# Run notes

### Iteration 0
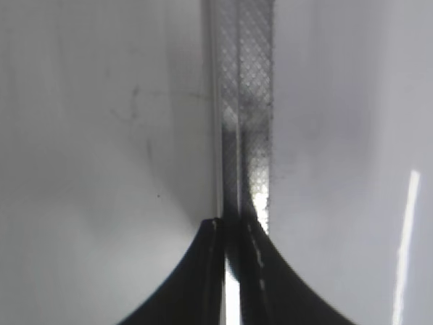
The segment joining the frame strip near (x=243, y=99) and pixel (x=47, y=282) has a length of nine centimetres.
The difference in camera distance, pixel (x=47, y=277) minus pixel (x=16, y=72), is two centimetres.
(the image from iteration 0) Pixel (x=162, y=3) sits ten centimetres from the camera.

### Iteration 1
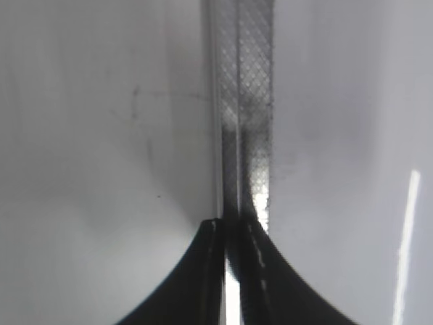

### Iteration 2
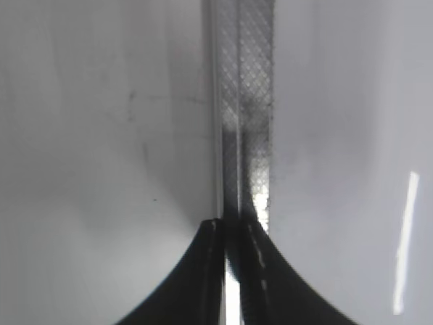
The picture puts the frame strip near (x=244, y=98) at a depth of eleven centimetres.

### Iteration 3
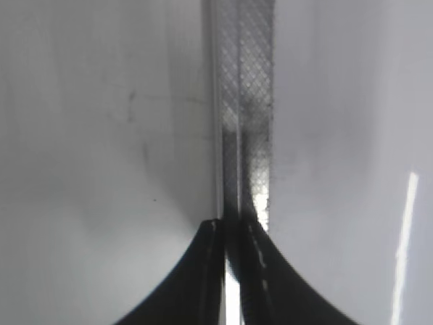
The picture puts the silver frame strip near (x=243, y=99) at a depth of eleven centimetres.
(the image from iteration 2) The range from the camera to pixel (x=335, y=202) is twelve centimetres.

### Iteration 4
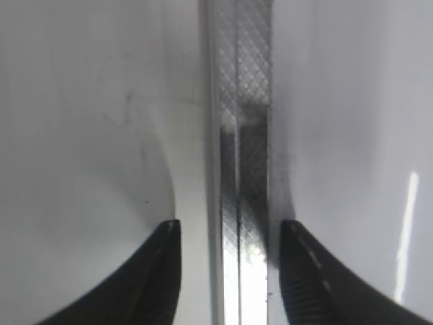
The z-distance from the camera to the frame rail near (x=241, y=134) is eleven centimetres.
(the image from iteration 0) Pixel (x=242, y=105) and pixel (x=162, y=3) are four centimetres apart.
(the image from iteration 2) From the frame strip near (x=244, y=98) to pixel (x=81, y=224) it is seven centimetres.
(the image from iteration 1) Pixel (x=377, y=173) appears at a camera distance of twelve centimetres.
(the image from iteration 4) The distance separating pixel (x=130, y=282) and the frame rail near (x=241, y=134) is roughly five centimetres.
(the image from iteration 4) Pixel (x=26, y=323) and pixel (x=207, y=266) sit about six centimetres from each other.
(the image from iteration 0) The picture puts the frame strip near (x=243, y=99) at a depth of eleven centimetres.
